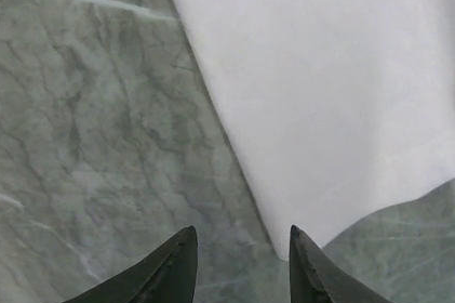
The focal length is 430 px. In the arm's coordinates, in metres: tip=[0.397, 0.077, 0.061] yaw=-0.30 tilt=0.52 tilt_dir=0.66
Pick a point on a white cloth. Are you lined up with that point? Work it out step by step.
White cloth: pixel (366, 55)
Going straight down, the gripper lands at: (210, 180)
Error right in the picture ≈ 0.072 m
Error up in the picture ≈ 0.052 m
Picture right, in the arm's axes = (cos(yaw), sin(yaw)) = (cos(-0.30), sin(-0.30)) = (0.955, -0.296)
Picture up, in the arm's axes = (-sin(yaw), cos(yaw)) = (0.296, 0.955)
Move = error right × picture right + error up × picture up = 0.072 × (0.955, -0.296) + 0.052 × (0.296, 0.955) = (0.084, 0.028) m
Goal = tip + move = (0.397, 0.077) + (0.084, 0.028) = (0.481, 0.105) m
Distance to move = √(0.084² + 0.028²) = 0.089 m
Lined up (within 0.02 m)? 0.089 ≥ 0.02, so no
